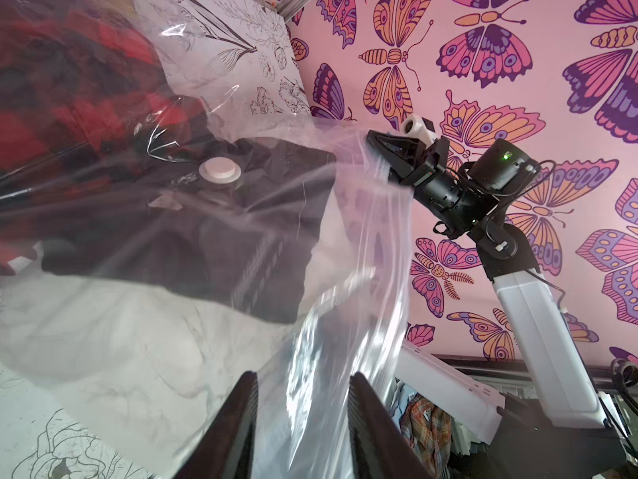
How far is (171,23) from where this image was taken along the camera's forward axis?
0.430 metres

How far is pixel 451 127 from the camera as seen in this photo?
61.9cm

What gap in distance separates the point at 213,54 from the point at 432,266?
672 mm

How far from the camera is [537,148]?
0.555 metres

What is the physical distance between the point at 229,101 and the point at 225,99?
10 millimetres

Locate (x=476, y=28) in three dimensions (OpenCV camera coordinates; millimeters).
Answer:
(318, -399, 548)

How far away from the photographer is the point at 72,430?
266mm

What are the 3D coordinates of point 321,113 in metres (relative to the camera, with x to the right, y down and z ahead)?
(0.004, -0.341, 0.770)

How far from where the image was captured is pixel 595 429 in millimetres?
318

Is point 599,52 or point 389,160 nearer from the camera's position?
point 389,160

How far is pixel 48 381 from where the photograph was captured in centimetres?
25.4

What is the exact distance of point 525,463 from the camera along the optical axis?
0.344m

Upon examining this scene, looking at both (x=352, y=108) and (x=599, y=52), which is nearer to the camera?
(x=599, y=52)

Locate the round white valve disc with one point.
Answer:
[221,170]

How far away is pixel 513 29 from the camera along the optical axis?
0.524 m

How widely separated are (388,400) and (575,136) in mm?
697

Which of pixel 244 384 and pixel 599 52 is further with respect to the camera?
pixel 599 52

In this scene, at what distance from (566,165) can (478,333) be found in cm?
40.3
